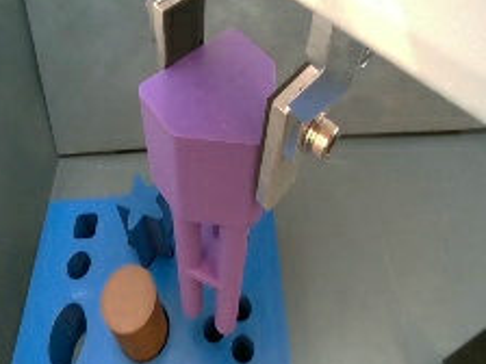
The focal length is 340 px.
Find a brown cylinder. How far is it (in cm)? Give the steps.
Pixel: (131, 306)
Edge pixels: (111, 326), (159, 302)
Size in pixels = √((159 − 111)² + (326 − 302)²) = 54 px
Physical size ≈ 3.6 cm
Distance = focal length × physical size ÷ size in pixels = 340 × 3.6 ÷ 54 = 22.7 cm
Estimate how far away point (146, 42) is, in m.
0.416
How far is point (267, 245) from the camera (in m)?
0.315
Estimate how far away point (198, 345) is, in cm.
28.0
